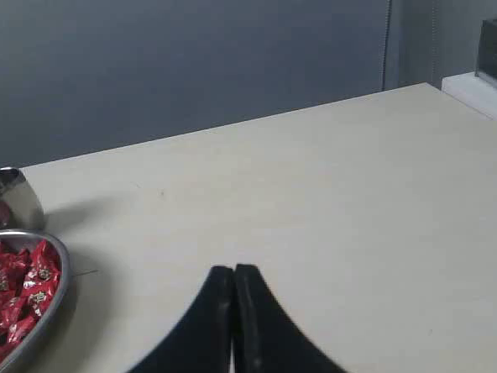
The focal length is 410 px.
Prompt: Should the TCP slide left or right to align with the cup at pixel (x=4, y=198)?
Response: Left

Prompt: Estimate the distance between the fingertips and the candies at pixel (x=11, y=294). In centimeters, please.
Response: Around 36.8 centimeters

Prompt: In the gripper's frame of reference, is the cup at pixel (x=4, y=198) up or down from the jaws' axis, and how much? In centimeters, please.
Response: Down by 10.4 centimeters

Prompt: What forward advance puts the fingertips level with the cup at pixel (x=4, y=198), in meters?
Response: Around 0.326 meters

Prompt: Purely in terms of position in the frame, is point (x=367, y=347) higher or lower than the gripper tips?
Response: Lower

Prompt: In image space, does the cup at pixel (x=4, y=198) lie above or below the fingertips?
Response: Above

